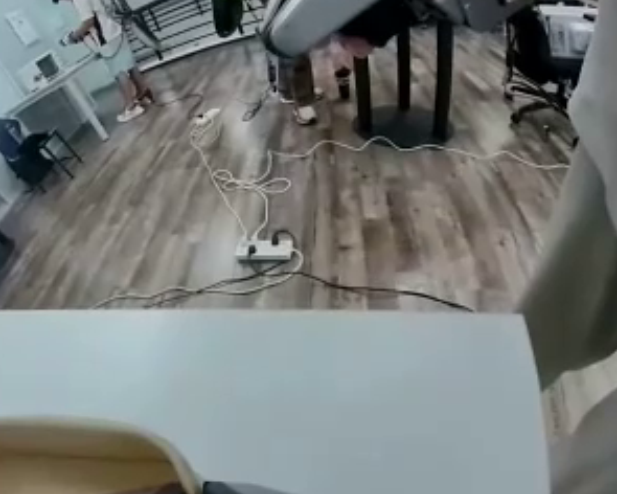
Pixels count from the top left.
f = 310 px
**Question:** Let me know the depth of the spot at pixel (413,388). [feet]
**Answer:** 0.5

**Question:** Work out how far the spot at pixel (310,137) is from the camera's viewpoint. [feet]
**Answer:** 6.4

**Question:** Let me know the depth of the spot at pixel (101,111). [feet]
**Answer:** 11.6

**Question:** Estimate the true distance between the spot at pixel (26,178) and the spot at pixel (413,388). [feet]
**Answer:** 11.8

**Question:** What's the z-distance of the spot at pixel (310,155) from the camera in feet?
**Answer:** 5.9

**Question:** Work out how far the spot at pixel (310,155) is from the spot at pixel (427,375). [feet]
**Answer:** 5.7

**Question:** Give an estimate of the distance between the spot at pixel (101,111) and the spot at pixel (417,124). [feet]
**Answer:** 12.3

**Question:** Less than 0.7 feet between the lens and the spot at pixel (427,375)?
**Answer:** Yes

